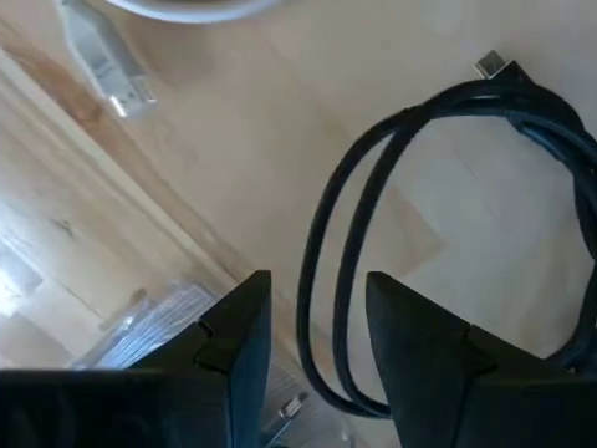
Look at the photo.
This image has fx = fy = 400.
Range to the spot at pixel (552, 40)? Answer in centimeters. 14.6 cm.
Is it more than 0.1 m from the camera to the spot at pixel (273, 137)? Yes.
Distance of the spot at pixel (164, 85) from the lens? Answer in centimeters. 16.9 cm.
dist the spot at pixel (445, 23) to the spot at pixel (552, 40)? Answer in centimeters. 3.8 cm.
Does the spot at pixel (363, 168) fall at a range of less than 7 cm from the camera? No.
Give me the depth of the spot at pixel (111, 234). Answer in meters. 0.199 m.
